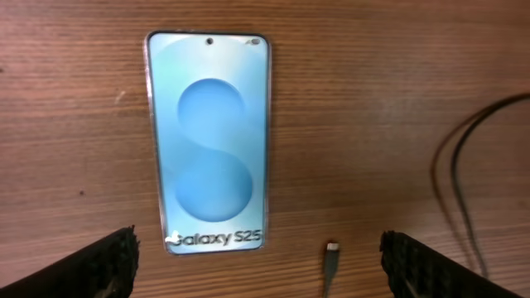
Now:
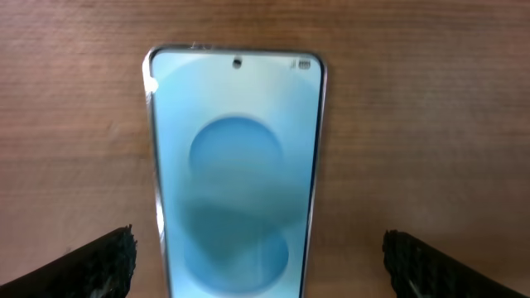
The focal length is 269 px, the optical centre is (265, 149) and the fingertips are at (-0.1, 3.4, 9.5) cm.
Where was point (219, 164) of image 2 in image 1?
[199, 115]
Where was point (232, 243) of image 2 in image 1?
[211, 176]
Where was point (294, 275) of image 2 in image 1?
[258, 200]
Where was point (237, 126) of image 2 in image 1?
[211, 86]
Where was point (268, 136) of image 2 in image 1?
[233, 94]
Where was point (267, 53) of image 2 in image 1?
[229, 34]
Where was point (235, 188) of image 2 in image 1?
[211, 132]
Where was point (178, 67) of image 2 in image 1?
[168, 45]
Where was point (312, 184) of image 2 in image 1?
[267, 128]
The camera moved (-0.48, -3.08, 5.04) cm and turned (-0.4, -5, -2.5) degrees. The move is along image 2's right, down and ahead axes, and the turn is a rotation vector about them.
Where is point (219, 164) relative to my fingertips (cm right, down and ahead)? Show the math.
Same point in image 1: (199, 115)
Lens distortion: small
Corrected for the turn = (199, 115) rotated by (0.4, 5, 2.5) degrees = (225, 111)
Parallax in y = 111 - 164 = -53 px
Pixels from centre = 111 - 149 = -38 px
Depth = (focal length * move down - pixels from centre * move ahead) / parallax = (269 * (-3.08) - (-38) * 5.04) / (-53) = (-828.52 - (-191.52)) / (-53) = -637 / (-53) = 12.0 cm
Right of the camera = (x - centre x) * depth / focal length = (219 - 265) * 12.0 / 269 = -2.1 cm
Down from the camera = (y - centre y) * depth / focal length = (164 - 149) * 12.0 / 269 = 0.7 cm
Offset = (right, down, depth) - fingertips = (-2.1, 0.7, 12.0) - (-0.1, 3.4, 9.5) = (-2.0, -2.7, 2.5) cm
Between the fingers? no
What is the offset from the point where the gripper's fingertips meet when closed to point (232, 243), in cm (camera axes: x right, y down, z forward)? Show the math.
Same point in image 1: (211, 176)
Lens distortion: small
Corrected for the turn = (211, 176) rotated by (0.4, 5, 2.5) degrees = (234, 172)
Parallax in y = 172 - 243 = -71 px
Pixels from centre = 172 - 149 = 23 px
Depth = (focal length * move down - pixels from centre * move ahead) / parallax = (269 * (-3.08) - 23 * 5.04) / (-71) = (-828.52 - 115.92) / (-71) = -944.44 / (-71) = 13.3 cm
Right of the camera = (x - centre x) * depth / focal length = (232 - 265) * 13.3 / 269 = -1.6 cm
Down from the camera = (y - centre y) * depth / focal length = (243 - 149) * 13.3 / 269 = 4.6 cm
Offset = (right, down, depth) - fingertips = (-1.6, 4.6, 13.3) - (-0.1, 3.4, 9.5) = (-1.5, 1.2, 3.8) cm
Between the fingers? no
